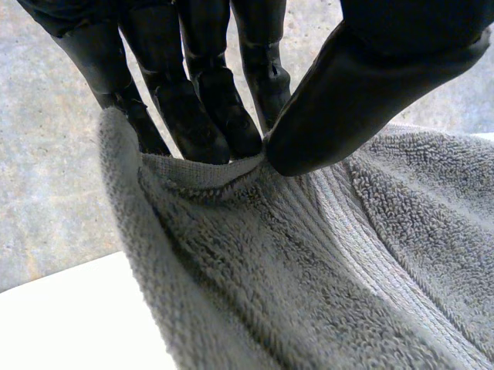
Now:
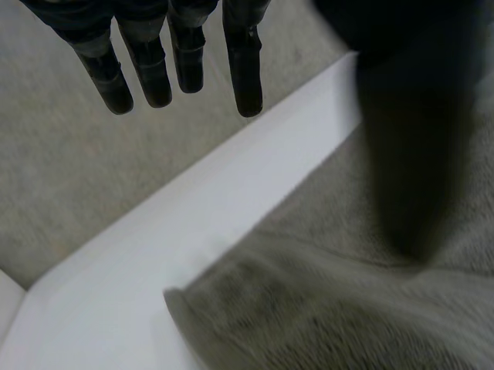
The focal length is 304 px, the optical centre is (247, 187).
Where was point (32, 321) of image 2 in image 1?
out of view
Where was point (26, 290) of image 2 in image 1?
out of view
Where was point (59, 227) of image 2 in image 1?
[44, 242]
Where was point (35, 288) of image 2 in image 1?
out of view
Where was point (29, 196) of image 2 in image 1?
[27, 199]
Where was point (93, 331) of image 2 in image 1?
out of view
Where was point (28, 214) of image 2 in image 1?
[17, 217]
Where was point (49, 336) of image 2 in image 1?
out of view
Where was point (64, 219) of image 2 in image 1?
[53, 234]
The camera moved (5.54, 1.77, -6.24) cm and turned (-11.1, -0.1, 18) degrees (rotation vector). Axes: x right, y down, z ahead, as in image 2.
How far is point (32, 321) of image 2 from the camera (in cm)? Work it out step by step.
Match in image 1: out of view, so can't triangulate
Depth ≈ 42.9 cm
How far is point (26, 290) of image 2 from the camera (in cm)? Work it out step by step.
Match in image 1: out of view, so can't triangulate
Depth ≈ 56.3 cm
